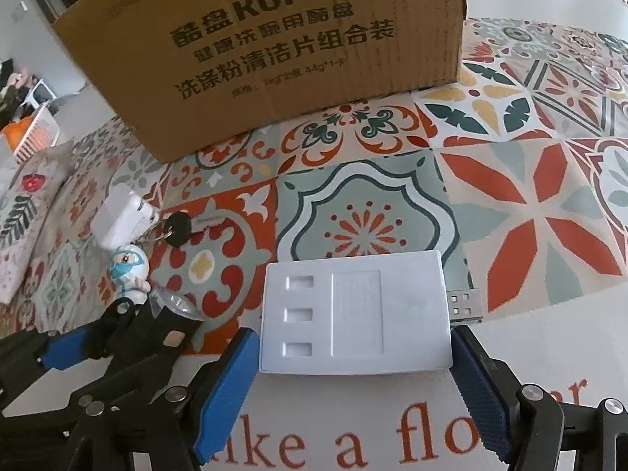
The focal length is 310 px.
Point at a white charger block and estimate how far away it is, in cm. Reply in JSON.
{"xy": [362, 315], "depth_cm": 11.5}
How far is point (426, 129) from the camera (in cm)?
17.4
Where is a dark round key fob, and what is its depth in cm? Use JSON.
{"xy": [179, 223], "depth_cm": 16.9}
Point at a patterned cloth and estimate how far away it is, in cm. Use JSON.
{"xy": [578, 162], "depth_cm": 14.8}
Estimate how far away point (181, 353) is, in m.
0.138
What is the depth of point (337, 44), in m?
0.147
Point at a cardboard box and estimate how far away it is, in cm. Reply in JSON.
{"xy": [257, 15], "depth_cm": 12.0}
